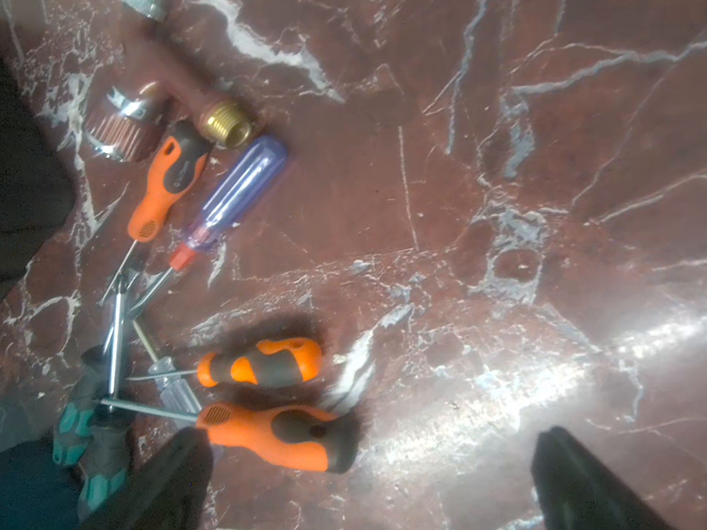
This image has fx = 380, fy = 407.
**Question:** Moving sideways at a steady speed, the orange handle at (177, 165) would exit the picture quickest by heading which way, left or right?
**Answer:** left

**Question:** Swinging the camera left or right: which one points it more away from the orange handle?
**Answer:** right

